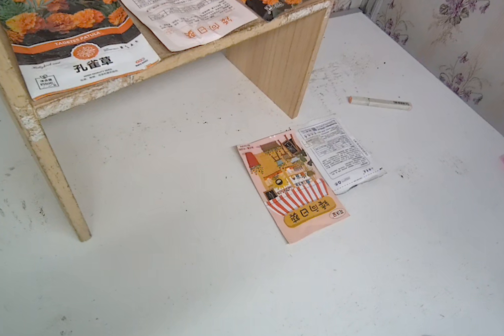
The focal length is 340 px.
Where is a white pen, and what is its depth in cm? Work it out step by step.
Pixel: (399, 104)
Opposite edges: (348, 99), (411, 106)
Span in the image = √((411 − 348)² + (106 − 99)²) = 63 px
Actual span ≈ 13.3 cm
Depth = focal length × actual span / span in the image = 340 × 13.3 / 63 = 71.8 cm
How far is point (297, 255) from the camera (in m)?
0.47
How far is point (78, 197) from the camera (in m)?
0.47
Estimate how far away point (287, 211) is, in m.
0.50
